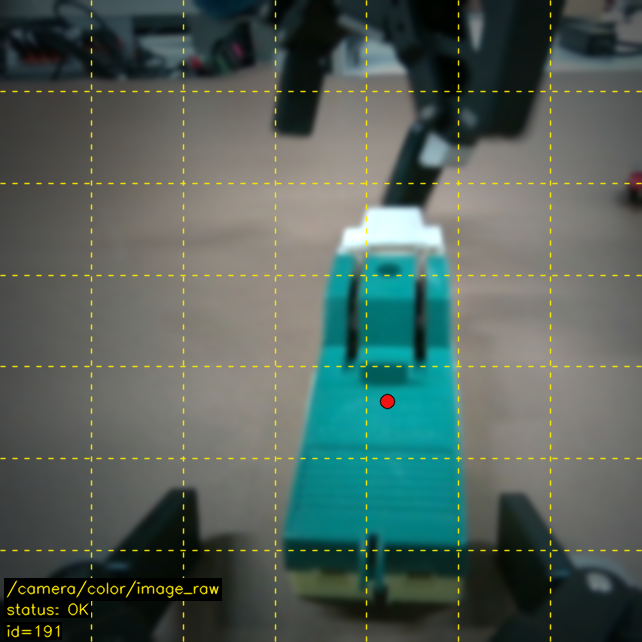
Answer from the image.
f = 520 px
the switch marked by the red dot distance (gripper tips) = 4 centimetres
